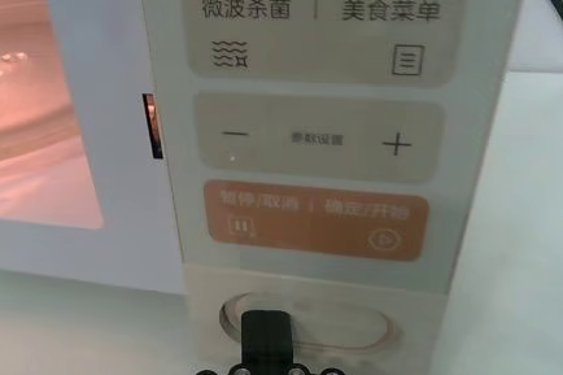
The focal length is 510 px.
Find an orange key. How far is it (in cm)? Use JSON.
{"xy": [317, 218], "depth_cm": 13.8}
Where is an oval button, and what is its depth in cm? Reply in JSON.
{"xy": [344, 327], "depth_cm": 16.1}
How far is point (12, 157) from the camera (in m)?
0.246
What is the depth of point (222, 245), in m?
0.152
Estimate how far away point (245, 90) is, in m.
0.121
